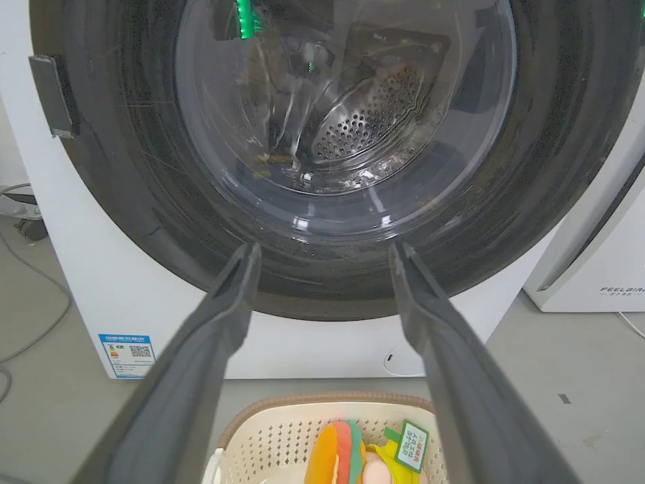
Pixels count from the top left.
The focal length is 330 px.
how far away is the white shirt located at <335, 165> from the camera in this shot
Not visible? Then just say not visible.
not visible
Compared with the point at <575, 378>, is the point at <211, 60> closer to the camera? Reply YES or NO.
YES
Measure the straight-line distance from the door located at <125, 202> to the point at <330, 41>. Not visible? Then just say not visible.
245 millimeters
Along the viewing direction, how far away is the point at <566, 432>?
564 millimeters
